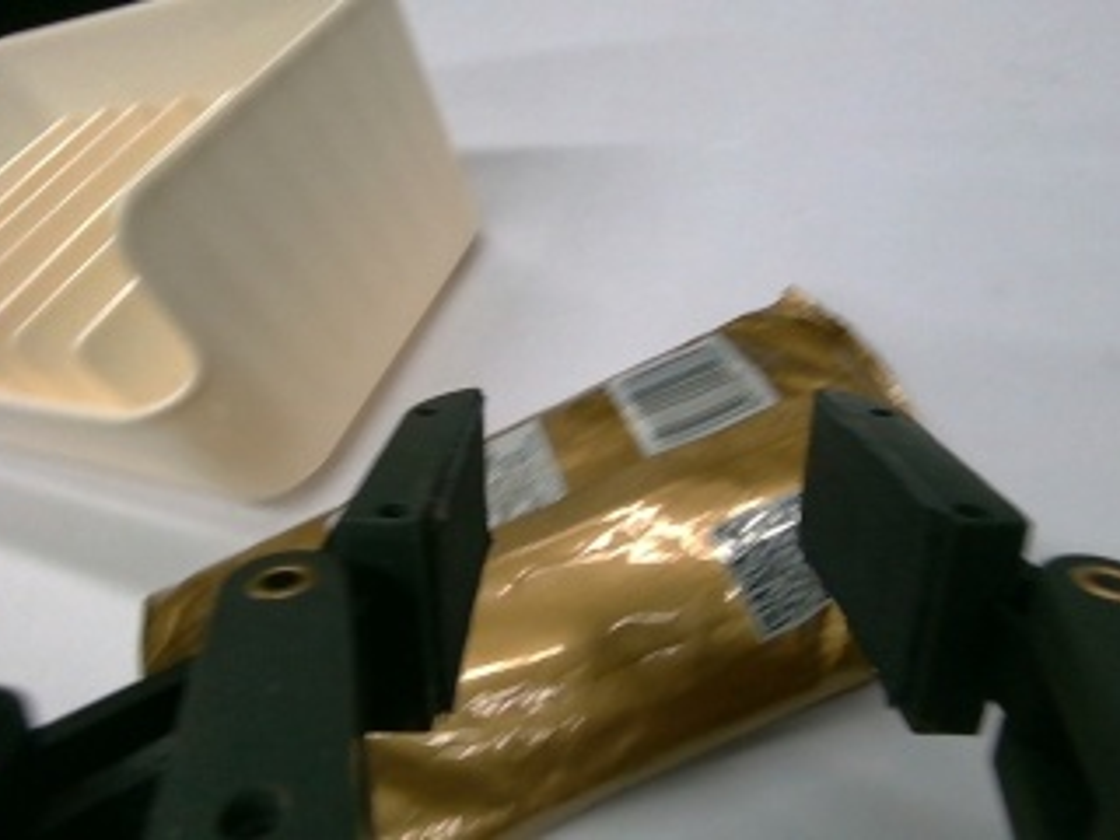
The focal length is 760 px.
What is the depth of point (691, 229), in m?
0.23
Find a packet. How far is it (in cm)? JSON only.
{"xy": [659, 635], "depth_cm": 13.1}
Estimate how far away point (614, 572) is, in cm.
13.8
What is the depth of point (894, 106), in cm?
23.9
